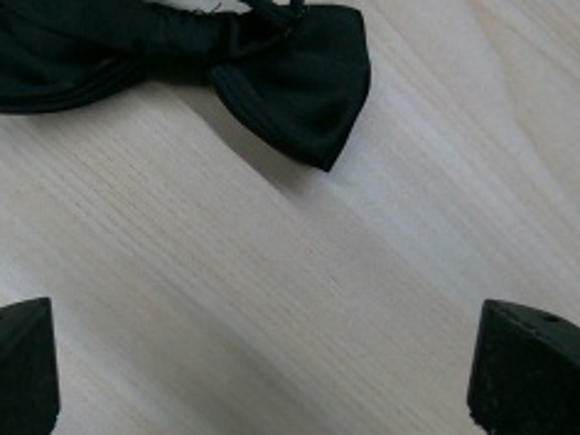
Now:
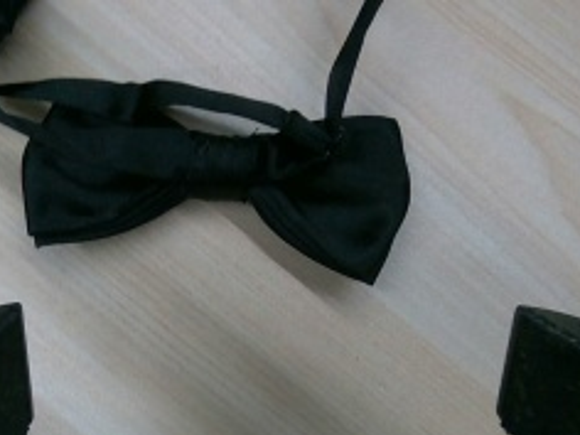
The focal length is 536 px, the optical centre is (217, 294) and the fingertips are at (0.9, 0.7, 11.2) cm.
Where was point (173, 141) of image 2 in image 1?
[132, 11]
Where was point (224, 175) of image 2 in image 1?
[185, 52]
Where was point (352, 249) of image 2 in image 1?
[310, 132]
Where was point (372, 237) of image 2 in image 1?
[330, 122]
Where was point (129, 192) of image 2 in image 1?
[84, 65]
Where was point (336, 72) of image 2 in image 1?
out of view
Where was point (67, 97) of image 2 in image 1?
out of view
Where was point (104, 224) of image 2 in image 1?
[58, 95]
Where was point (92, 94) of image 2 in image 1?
out of view
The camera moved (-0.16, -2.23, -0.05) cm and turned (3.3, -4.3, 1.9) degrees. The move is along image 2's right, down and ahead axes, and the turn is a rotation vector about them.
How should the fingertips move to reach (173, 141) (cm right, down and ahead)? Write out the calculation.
In image 1: (132, 11)
Lens distortion: small
Corrected for the turn = (132, 11) rotated by (-3.3, 4.3, -1.9) degrees = (166, 54)
Disparity in y = 54 − 141 = -87 px
Pixels from centre = 54 − 294 = -240 px
Depth = (focal length × move down − pixels from centre × move ahead) ÷ disparity = (536 × (-2.23) − (-240) × (-0.05)) ÷ (-87) = (-1195.28 − 12) ÷ (-87) = -1207.28 ÷ (-87) = 13.9 cm
Right of the camera = (x − centre x) × depth ÷ focal length = (173 − 217) × 13.9 ÷ 536 = -1.1 cm
Down from the camera = (y − centre y) × depth ÷ focal length = (141 − 294) × 13.9 ÷ 536 = -4.0 cm
Offset = (right, down, depth) − fingertips = (-1.1, -4.0, 13.9) − (0.9, 0.7, 11.2) = (-2.0, -4.7, 2.7) cm
Is that point where the fingertips would close? no
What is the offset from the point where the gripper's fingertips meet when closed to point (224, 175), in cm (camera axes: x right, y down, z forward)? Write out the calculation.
In image 1: (185, 52)
Lens distortion: small
Corrected for the turn = (185, 52) rotated by (-3.3, 4.3, -1.9) degrees = (218, 89)
Disparity in y = 89 − 175 = -86 px
Pixels from centre = 89 − 294 = -205 px
Depth = (focal length × move down − pixels from centre × move ahead) ÷ disparity = (536 × (-2.23) − (-205) × (-0.05)) ÷ (-86) = (-1195.28 − 10.25) ÷ (-86) = -1205.53 ÷ (-86) = 14.0 cm
Right of the camera = (x − centre x) × depth ÷ focal length = (224 − 217) × 14.0 ÷ 536 = 0.2 cm
Down from the camera = (y − centre y) × depth ÷ focal length = (175 − 294) × 14.0 ÷ 536 = -3.1 cm
Offset = (right, down, depth) − fingertips = (0.2, -3.1, 14.0) − (0.9, 0.7, 11.2) = (-0.7, -3.8, 2.8) cm
Is that point where the fingertips would close? no
